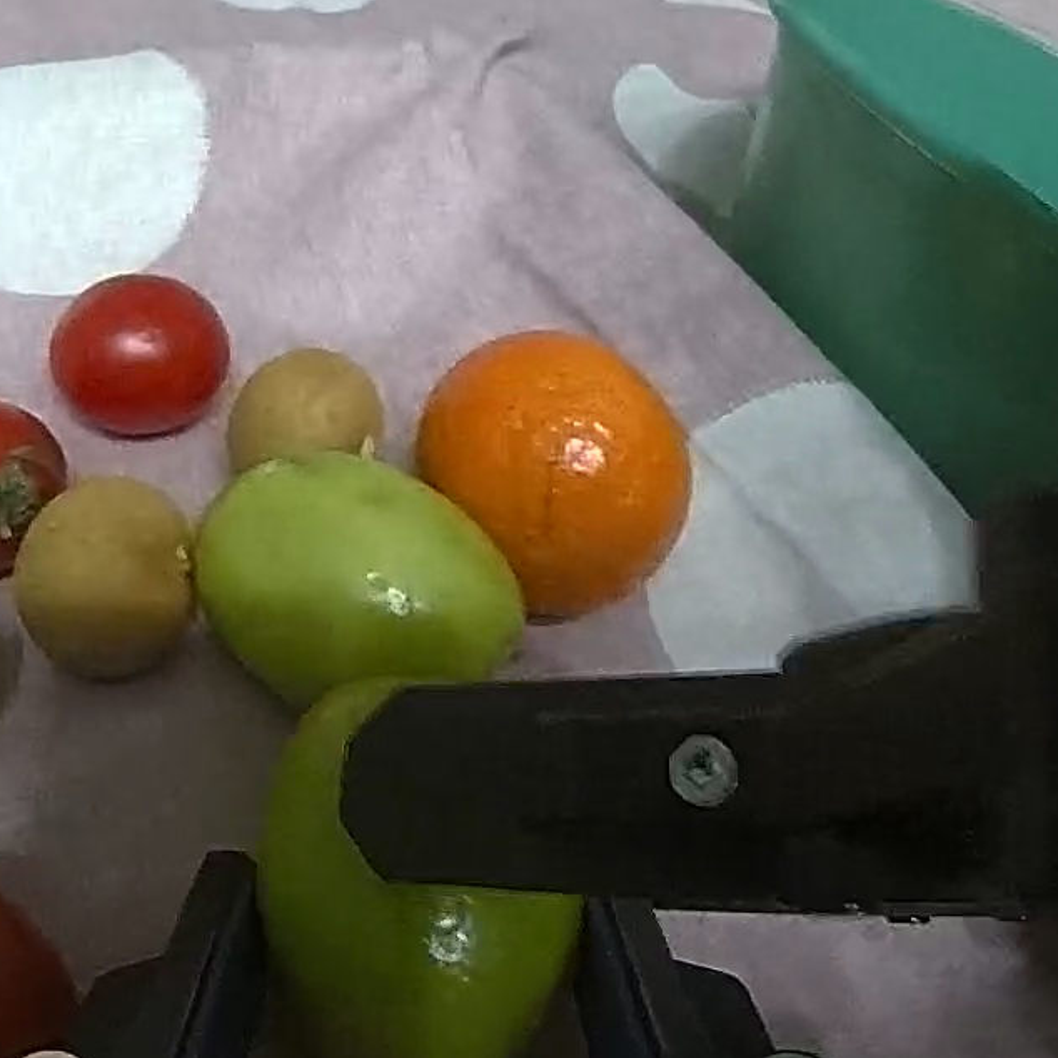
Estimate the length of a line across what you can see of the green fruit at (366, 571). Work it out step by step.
Actual span ~ 3.9 cm
Edge pixels: (197, 598), (499, 550)
Span in the image = sqrt((499 - 197)**2 + (598 - 550)**2) = 306 px
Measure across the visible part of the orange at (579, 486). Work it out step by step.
Actual span ~ 4.1 cm
Edge pixels: (472, 349), (650, 578)
Span in the image = sqrt((650 - 472)**2 + (578 - 349)**2) = 290 px
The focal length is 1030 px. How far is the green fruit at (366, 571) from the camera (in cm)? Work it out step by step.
Depth = focal length * actual span / span in the image = 1030 * 3.9 / 306 = 13.1 cm
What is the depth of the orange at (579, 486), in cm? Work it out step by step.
Depth = focal length * actual span / span in the image = 1030 * 4.1 / 290 = 14.6 cm
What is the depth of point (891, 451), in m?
0.156
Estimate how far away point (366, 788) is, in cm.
9.4
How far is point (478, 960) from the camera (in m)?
0.095
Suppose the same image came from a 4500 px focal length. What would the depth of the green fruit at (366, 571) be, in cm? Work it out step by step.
Depth = focal length * actual span / span in the image = 4500 * 3.9 / 306 = 57.4 cm
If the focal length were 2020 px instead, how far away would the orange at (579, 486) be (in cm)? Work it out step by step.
Depth = focal length * actual span / span in the image = 2020 * 4.1 / 290 = 28.6 cm
